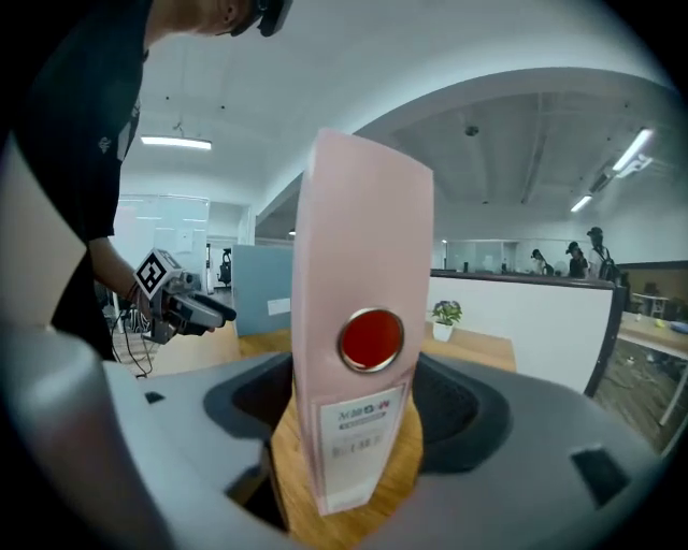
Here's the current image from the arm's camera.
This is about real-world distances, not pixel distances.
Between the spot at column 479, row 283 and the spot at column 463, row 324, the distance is 0.20 meters.
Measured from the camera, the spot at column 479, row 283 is 0.57 meters away.
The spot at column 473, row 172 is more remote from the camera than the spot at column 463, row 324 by 2.52 meters.
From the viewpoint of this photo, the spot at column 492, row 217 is 4.07 meters away.
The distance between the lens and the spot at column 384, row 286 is 0.07 meters.
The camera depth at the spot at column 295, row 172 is 1.97 meters.
